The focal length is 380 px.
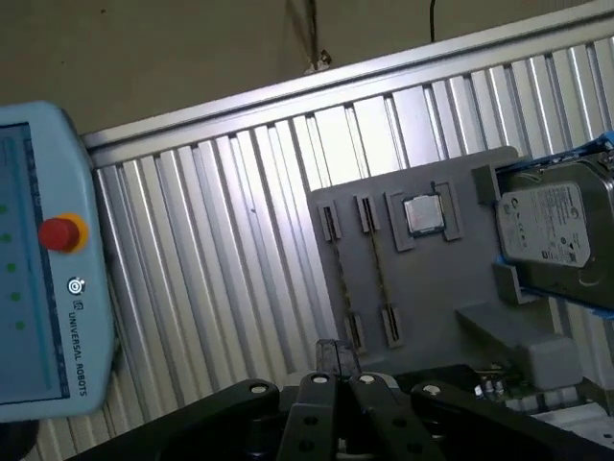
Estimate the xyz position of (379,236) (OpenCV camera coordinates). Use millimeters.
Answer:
(69, 2, 367)

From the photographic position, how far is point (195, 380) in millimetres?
385

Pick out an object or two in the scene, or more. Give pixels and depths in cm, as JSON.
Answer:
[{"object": "pale blue pendant", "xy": [38, 336], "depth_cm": 35.6}, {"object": "red button", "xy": [62, 234], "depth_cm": 32.5}]

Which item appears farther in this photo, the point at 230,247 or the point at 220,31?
the point at 220,31

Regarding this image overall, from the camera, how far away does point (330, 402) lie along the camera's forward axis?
0.314 ft

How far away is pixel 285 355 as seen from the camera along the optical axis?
0.380 m

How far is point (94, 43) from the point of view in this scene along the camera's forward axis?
118.8cm

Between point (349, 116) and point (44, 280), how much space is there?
33.0 centimetres

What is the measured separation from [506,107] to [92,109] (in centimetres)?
123.5

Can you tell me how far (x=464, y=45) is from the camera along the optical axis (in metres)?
0.364

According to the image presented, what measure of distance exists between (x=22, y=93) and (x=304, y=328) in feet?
4.456

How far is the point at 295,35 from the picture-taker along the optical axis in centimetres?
115.3

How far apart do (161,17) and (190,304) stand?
113.6cm

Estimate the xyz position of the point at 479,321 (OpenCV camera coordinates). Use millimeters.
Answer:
(147, 74, 324)

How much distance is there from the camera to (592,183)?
0.751 ft

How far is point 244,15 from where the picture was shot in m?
1.158
